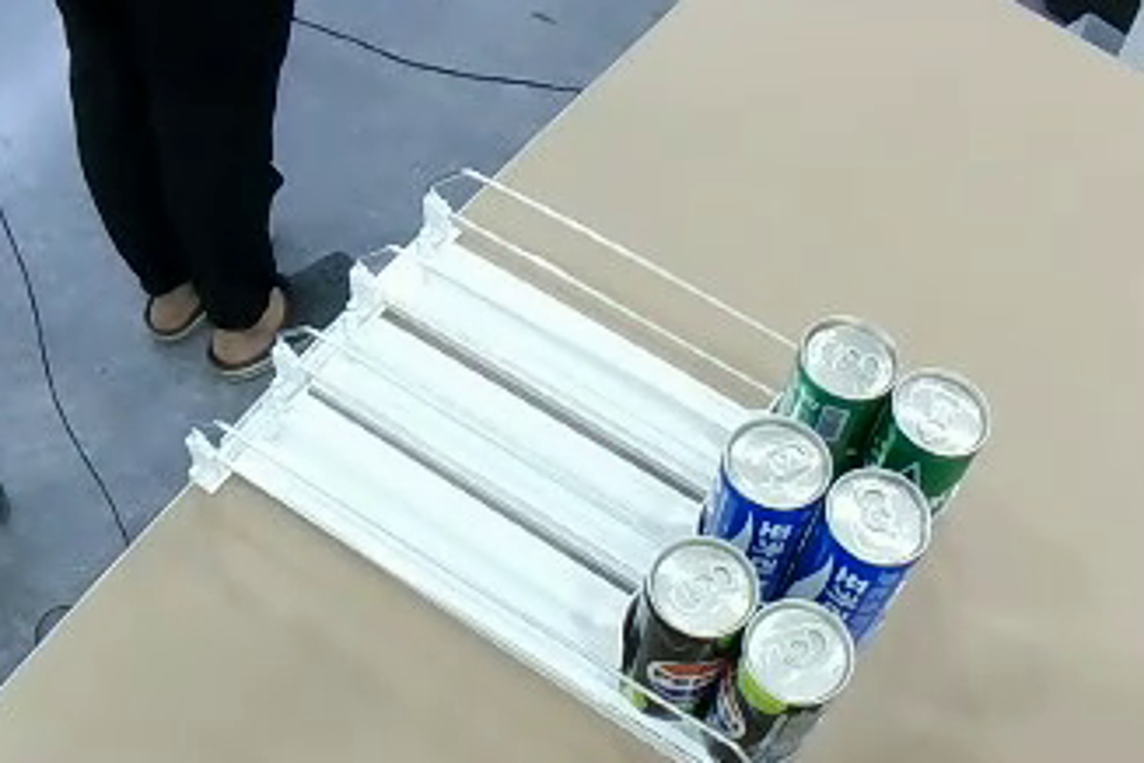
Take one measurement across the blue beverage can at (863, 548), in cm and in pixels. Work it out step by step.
Actual span: about 4.7 cm
Edge pixels: (818, 521), (905, 574)
Span in pixels = sqrt((905 - 818)^2 + (574 - 521)^2) = 102 px
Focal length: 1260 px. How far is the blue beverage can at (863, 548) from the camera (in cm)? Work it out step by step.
Depth = focal length * actual span / span in pixels = 1260 * 4.7 / 102 = 58.1 cm
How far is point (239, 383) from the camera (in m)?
1.834
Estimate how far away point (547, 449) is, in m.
0.736
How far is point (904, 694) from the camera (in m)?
0.681
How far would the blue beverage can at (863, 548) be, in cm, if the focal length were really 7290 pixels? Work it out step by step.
Depth = focal length * actual span / span in pixels = 7290 * 4.7 / 102 = 335.9 cm
